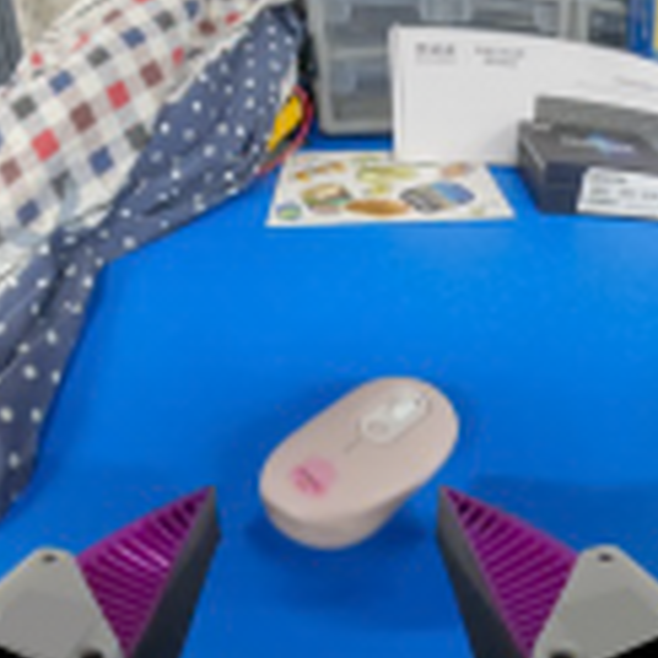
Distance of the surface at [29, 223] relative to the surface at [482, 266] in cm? roughly 34.6 centimeters
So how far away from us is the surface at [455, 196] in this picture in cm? roughly 40.3 centimeters
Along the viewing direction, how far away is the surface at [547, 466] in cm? roughly 21.2 centimeters
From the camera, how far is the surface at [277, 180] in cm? roughly 45.3 centimeters
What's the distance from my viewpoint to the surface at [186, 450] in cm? roughly 23.7 centimeters
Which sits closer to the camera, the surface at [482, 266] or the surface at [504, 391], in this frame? the surface at [504, 391]
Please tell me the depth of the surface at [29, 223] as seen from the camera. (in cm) roughly 30.4 centimeters
